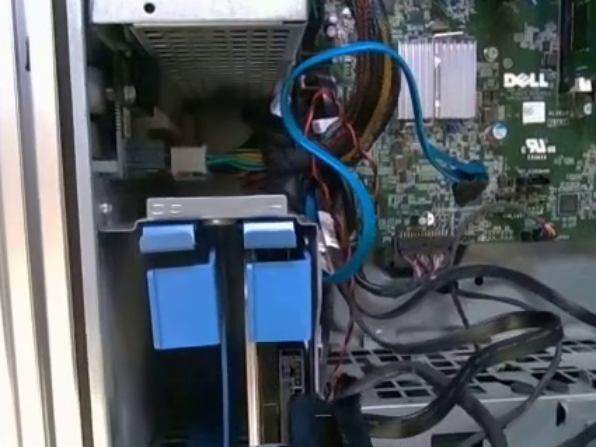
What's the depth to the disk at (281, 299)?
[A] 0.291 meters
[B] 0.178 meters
[B] 0.178 meters

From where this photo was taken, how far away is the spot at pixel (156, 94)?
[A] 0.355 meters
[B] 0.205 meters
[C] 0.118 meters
[B] 0.205 meters

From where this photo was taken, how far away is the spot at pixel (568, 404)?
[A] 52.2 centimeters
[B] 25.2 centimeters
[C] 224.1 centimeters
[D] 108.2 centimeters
[B] 25.2 centimeters

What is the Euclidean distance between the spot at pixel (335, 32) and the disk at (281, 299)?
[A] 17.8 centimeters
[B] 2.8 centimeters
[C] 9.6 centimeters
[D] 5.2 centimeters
[A] 17.8 centimeters

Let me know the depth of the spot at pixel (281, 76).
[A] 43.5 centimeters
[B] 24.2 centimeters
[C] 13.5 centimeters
[B] 24.2 centimeters

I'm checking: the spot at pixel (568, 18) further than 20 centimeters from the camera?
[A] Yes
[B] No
[A] Yes

